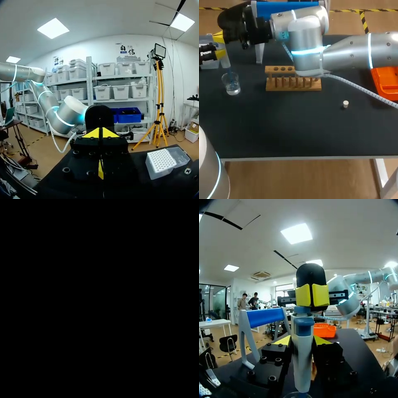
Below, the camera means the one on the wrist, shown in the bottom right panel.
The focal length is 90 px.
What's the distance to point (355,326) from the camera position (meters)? About 2.967 m.
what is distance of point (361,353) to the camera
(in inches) About 12.8 in.
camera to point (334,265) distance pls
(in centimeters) About 348.8 cm.
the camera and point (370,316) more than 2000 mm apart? Yes.
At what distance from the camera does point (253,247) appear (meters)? About 1.922 m.
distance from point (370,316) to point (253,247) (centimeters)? About 651.9 cm.
